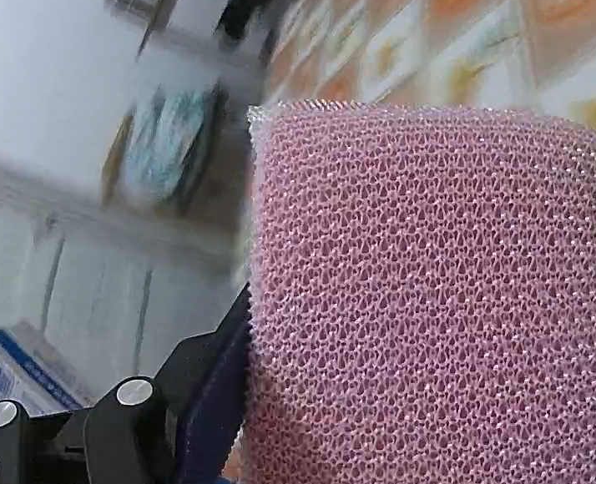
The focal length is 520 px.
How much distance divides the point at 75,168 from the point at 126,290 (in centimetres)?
52.3

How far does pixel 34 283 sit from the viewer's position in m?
1.88

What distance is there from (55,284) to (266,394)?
6.800 feet

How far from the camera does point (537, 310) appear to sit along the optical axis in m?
0.09

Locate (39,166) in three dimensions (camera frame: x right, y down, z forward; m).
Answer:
(-1.054, -0.247, 1.862)

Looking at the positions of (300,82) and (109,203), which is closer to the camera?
(300,82)

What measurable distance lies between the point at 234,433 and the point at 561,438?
0.195 ft

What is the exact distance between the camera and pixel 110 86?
1.97 m

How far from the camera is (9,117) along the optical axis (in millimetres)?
1813

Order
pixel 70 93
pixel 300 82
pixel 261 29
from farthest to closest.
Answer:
pixel 70 93 > pixel 261 29 > pixel 300 82

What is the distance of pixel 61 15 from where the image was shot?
1.91 meters

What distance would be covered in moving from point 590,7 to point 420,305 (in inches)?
10.41

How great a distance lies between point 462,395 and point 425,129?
0.168 ft

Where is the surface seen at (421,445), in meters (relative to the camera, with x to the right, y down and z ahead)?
(0.020, 0.037, 0.086)

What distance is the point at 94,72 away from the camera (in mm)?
1950

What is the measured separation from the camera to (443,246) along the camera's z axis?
9.1 cm

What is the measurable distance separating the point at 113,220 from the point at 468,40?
187.4 cm

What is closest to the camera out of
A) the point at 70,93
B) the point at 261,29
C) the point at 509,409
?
the point at 509,409

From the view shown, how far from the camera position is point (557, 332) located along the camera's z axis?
0.08 m

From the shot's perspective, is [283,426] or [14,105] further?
[14,105]

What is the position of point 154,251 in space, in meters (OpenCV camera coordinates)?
(-0.609, 0.054, 2.106)

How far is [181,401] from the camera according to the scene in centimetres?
8.0

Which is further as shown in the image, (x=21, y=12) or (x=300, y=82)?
(x=21, y=12)
